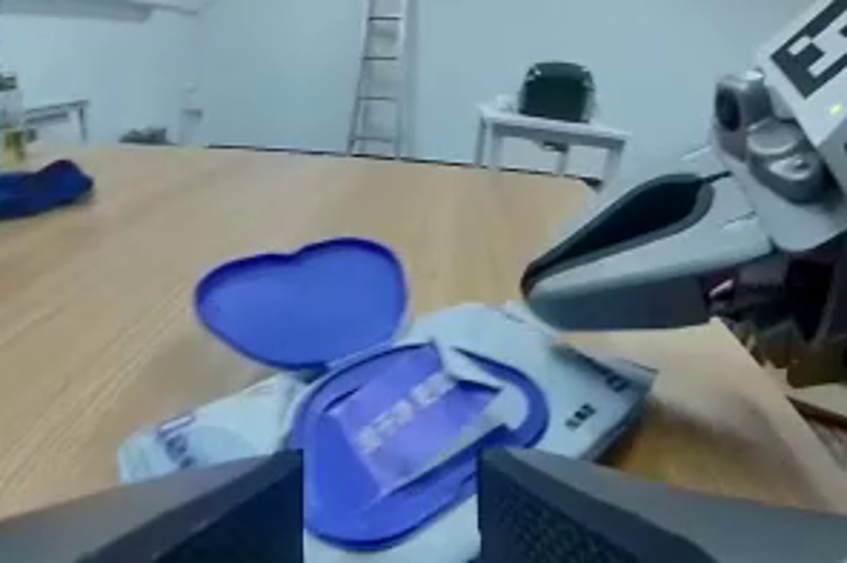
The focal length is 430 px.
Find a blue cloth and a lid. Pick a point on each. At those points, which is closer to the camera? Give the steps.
Blue cloth: at (1, 195), depth ≈ 38.1 cm
Lid: at (324, 301), depth ≈ 20.8 cm
Depths: 20.8 < 38.1
Answer: lid
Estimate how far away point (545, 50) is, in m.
3.454
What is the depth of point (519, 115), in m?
1.747
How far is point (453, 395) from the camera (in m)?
0.164
